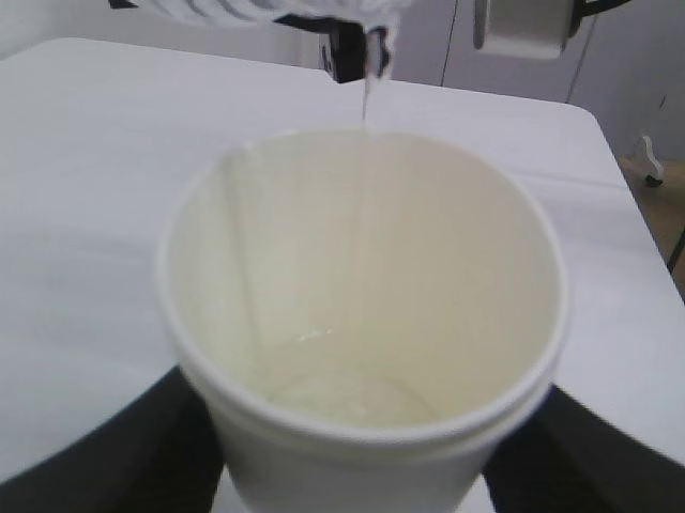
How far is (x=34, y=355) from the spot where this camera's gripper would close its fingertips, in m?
0.175

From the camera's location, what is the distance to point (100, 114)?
0.429 m

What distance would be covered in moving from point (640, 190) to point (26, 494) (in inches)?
74.61

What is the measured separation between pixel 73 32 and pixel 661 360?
0.631m

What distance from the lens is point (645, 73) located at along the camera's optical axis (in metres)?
1.592

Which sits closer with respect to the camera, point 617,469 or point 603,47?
point 617,469

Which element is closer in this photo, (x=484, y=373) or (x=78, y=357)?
(x=484, y=373)

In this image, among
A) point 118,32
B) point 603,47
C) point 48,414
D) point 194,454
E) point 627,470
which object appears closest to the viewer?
point 627,470

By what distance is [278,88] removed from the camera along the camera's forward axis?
50.8 cm

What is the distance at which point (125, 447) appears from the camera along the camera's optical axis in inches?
3.02

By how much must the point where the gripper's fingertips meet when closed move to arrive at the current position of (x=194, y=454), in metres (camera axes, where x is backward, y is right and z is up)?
(0.026, -0.029, -0.007)

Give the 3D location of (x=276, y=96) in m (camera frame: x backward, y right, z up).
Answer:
(-0.491, -0.061, 0.133)

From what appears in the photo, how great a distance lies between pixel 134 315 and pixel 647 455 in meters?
0.231

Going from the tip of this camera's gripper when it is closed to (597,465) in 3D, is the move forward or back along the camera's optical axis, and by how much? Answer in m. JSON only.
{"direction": "back", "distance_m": 0.050}

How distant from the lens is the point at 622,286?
0.302 m

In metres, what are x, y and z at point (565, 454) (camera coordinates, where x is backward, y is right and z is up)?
(-0.074, 0.031, -0.030)

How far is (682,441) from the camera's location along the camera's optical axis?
0.221 m

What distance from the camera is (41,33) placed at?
1.806ft

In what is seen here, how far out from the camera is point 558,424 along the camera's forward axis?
0.082 metres

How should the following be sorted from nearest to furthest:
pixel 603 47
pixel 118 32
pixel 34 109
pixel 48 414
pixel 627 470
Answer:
pixel 627 470
pixel 48 414
pixel 34 109
pixel 118 32
pixel 603 47

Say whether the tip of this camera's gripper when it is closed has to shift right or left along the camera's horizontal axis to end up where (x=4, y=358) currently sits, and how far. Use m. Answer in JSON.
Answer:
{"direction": "left", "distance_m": 0.146}

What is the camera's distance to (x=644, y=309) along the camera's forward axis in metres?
0.288

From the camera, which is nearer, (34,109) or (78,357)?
(78,357)

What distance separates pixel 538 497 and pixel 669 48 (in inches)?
71.62

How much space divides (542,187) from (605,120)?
152.2 centimetres

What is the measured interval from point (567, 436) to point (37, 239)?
0.976ft

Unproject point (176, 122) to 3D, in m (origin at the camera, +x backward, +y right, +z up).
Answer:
(-0.431, -0.136, 0.095)
